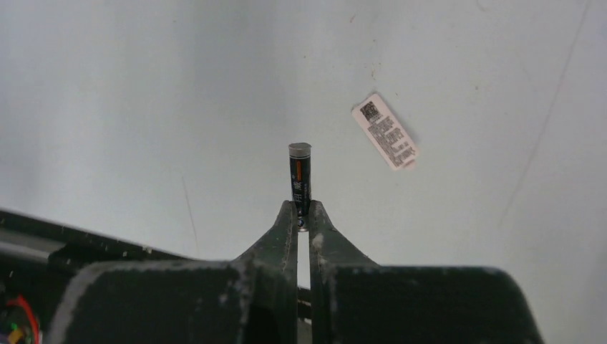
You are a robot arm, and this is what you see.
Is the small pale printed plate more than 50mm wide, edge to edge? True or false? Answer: False.
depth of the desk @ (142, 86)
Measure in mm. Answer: About 242mm.
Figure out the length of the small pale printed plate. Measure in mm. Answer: About 60mm.
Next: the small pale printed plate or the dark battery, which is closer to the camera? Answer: The dark battery.
